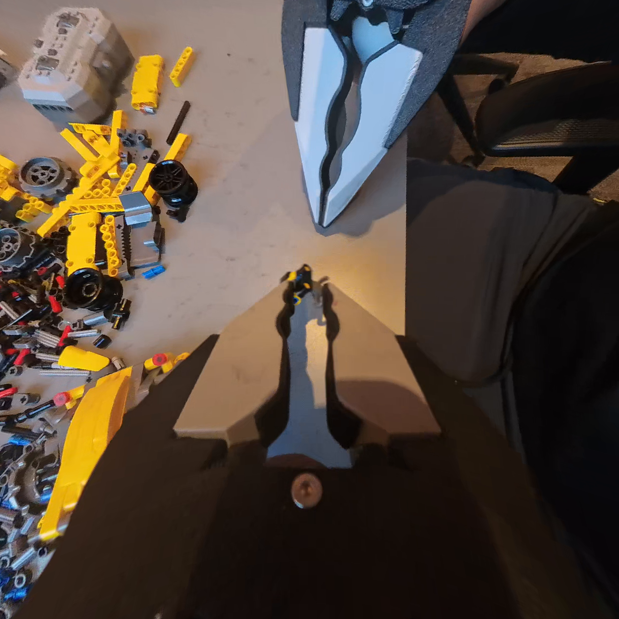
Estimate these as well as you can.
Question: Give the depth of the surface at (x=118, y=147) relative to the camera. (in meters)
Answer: 0.231 meters

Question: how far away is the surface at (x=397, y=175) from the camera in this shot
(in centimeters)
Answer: 21.1 centimeters

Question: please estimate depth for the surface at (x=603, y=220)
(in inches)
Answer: 10.1 inches

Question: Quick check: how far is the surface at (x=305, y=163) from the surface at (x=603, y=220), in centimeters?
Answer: 30.5 centimeters

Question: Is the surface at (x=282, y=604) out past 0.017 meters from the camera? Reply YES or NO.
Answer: YES

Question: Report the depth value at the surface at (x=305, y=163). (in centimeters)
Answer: 17.3 centimeters

